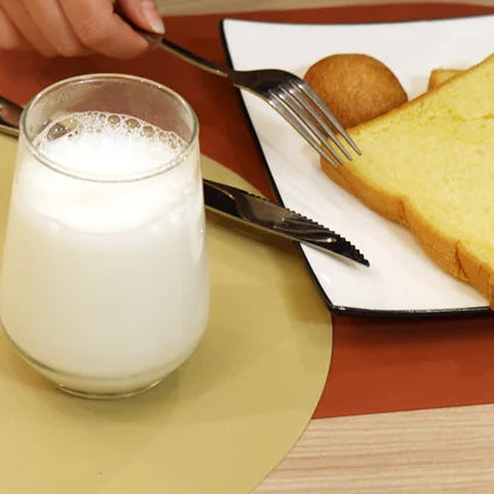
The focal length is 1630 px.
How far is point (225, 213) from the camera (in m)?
0.730
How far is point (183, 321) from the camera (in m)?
0.633
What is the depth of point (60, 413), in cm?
64.6
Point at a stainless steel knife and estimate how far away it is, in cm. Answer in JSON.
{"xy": [211, 190], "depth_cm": 74.3}
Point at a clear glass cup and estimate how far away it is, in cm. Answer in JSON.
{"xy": [106, 237], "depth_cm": 59.9}
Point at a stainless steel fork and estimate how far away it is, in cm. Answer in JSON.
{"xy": [276, 96], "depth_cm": 77.2}
